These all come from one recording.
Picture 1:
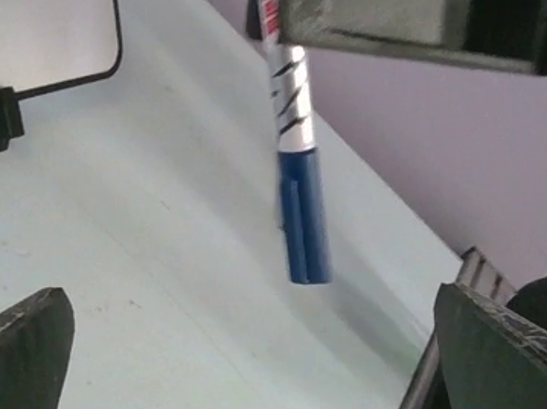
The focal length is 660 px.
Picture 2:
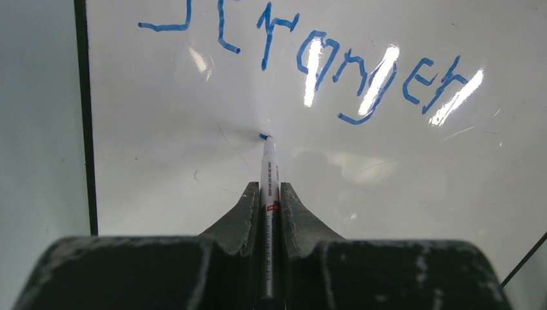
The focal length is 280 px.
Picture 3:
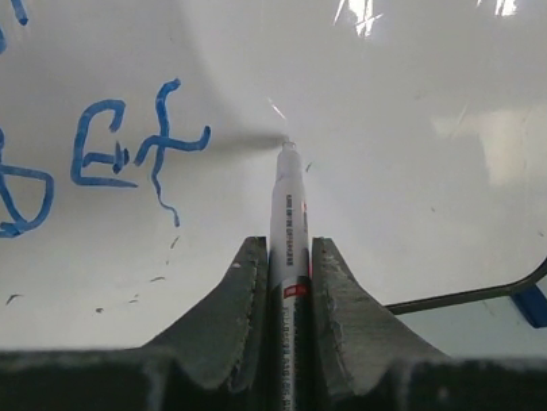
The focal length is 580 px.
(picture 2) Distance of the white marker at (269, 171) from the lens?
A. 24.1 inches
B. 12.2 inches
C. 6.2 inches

C

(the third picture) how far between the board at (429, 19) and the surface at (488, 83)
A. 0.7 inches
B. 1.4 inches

B

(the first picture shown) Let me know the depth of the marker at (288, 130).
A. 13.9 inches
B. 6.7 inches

B

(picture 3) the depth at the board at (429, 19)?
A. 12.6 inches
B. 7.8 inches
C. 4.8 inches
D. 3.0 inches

B

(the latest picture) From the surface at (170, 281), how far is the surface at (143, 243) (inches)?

0.8 inches

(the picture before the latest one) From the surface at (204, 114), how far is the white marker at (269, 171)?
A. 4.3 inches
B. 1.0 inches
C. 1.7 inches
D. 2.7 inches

D

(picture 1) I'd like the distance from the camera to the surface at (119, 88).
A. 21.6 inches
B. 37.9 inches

A

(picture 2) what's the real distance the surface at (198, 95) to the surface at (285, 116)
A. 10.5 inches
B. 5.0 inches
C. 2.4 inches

C

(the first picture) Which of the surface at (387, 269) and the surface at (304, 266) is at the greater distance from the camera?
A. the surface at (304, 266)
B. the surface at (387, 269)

B

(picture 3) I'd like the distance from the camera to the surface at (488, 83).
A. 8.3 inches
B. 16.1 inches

A

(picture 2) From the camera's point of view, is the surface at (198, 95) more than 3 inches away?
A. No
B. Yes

B

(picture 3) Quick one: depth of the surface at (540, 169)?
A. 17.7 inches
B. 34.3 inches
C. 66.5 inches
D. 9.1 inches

D

